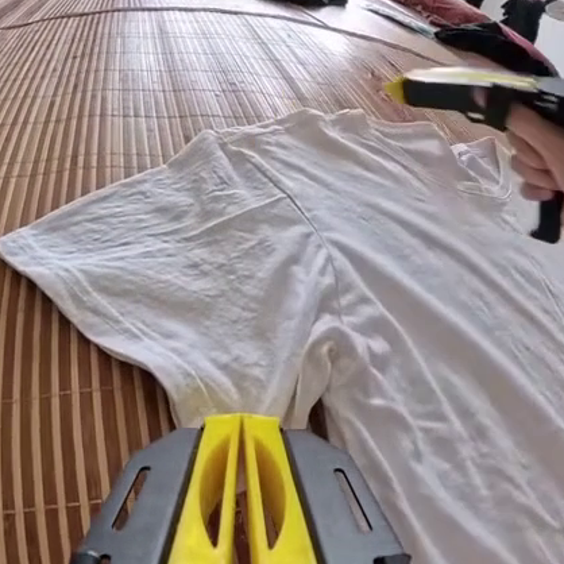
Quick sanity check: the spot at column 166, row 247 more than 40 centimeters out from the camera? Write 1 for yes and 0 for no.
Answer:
0
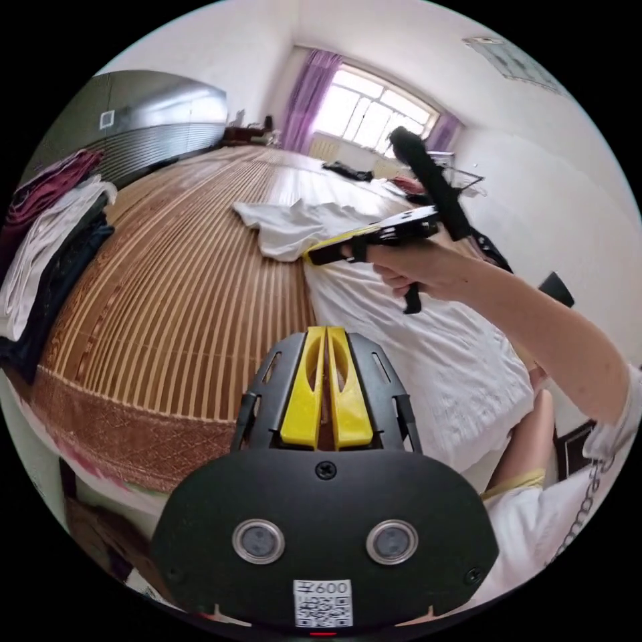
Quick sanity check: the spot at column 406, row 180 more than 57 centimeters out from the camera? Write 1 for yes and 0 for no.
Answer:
1
